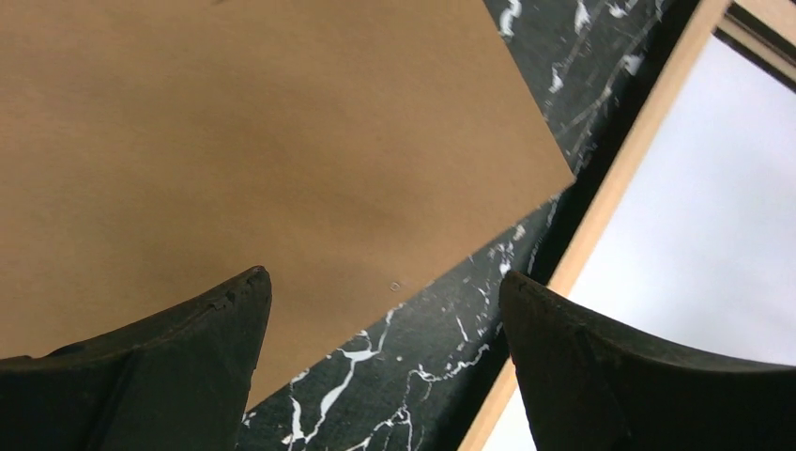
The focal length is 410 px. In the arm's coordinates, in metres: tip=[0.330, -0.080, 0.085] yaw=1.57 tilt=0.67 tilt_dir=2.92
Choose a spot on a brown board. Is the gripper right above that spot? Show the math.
Brown board: at (308, 138)
Going straight down, the gripper lands at: (363, 234)
Offset right in the picture ≈ -0.026 m
Offset up in the picture ≈ 0.049 m
Picture right, in the arm's axes = (cos(yaw), sin(yaw)) = (cos(1.57), sin(1.57)) = (0.001, 1.000)
Picture up, in the arm's axes = (-sin(yaw), cos(yaw)) = (-1.000, 0.001)
Move = offset right · picture right + offset up · picture up = -0.026 · (0.001, 1.000) + 0.049 · (-1.000, 0.001) = (-0.049, -0.026) m
Goal = tip + move = (0.330, -0.080) + (-0.049, -0.026) = (0.281, -0.106) m
Length of the move = √((-0.049)² + (-0.026)²) = 0.055 m
Lined up (within 0.02 m)? 0.055 ≥ 0.02, so no
